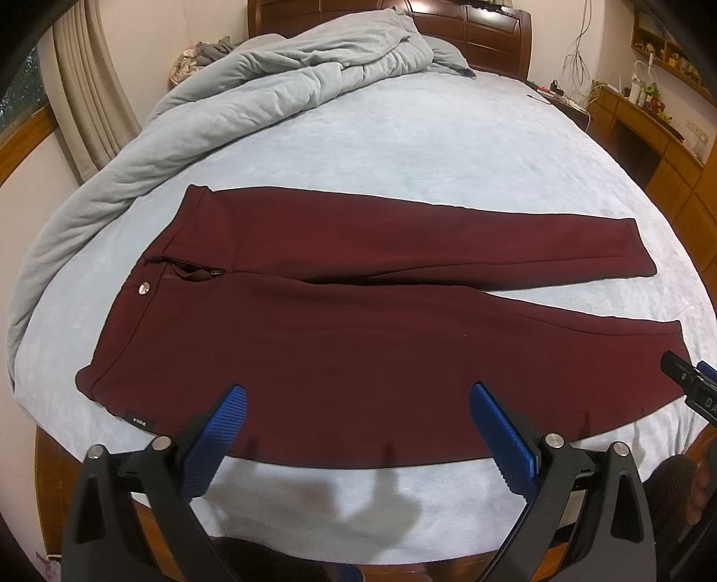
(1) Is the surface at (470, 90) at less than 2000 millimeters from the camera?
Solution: Yes.
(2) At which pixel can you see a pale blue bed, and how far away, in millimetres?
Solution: (403, 139), 530 millimeters
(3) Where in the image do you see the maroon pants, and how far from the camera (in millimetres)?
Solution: (341, 323), 265 millimeters
